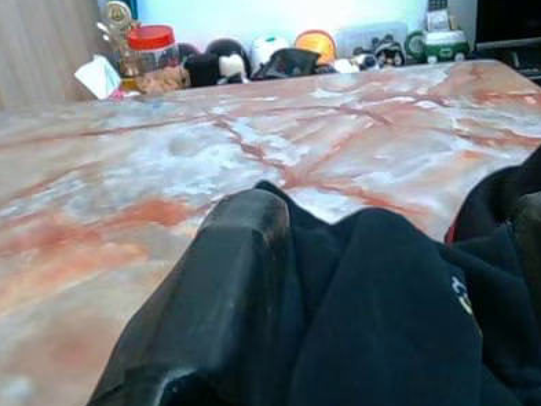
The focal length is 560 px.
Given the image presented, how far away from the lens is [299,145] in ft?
1.614

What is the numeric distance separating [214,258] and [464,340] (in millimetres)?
103

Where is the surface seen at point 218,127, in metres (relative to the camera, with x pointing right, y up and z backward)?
(-0.050, 0.074, -0.558)

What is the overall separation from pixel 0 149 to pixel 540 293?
23.29 inches

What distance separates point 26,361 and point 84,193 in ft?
0.651

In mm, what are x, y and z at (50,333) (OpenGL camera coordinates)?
(-113, -68, -295)

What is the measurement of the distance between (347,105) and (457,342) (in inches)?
17.51

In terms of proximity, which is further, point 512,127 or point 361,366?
point 512,127

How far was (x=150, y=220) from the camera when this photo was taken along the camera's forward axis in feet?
1.304

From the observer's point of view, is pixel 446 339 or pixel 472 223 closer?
pixel 446 339

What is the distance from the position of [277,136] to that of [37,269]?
241 millimetres

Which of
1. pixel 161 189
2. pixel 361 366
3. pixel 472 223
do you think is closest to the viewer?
pixel 361 366

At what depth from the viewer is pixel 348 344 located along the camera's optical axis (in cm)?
15.4

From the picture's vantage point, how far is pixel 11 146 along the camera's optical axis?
0.586 m

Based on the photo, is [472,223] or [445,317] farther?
[472,223]

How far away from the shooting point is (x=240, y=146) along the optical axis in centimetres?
50.6

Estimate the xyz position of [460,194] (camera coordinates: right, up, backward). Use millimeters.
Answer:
(131, 6, -371)

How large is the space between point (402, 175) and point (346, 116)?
0.149 metres

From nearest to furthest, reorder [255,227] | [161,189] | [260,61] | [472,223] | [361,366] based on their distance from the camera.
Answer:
[255,227], [361,366], [472,223], [161,189], [260,61]

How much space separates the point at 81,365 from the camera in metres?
0.269

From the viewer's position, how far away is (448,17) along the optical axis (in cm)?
144.1

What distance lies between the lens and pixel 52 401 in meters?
0.250

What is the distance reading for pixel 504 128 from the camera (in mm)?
468
